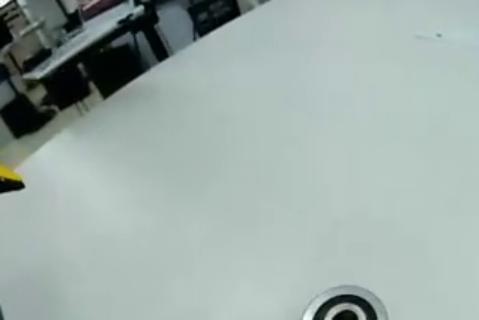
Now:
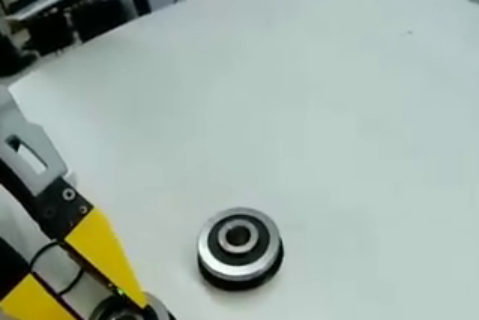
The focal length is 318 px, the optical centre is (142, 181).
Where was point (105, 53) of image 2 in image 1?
[131, 105]
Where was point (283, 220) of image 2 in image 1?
[379, 285]
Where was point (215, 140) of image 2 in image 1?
[284, 198]
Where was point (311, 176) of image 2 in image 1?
[397, 226]
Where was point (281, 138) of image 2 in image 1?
[356, 186]
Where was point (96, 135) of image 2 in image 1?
[145, 206]
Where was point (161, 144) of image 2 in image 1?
[224, 211]
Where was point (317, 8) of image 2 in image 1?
[342, 24]
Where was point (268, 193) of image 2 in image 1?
[357, 255]
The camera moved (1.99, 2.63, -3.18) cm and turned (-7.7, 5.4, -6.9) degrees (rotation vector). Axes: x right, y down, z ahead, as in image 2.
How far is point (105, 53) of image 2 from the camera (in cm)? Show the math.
Same point in image 1: (131, 105)
Lens distortion: too large to triangulate
Depth ~ 46.9 cm
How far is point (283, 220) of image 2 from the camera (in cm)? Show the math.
Same point in image 1: (379, 285)
Lens distortion: too large to triangulate
Depth ~ 17.1 cm
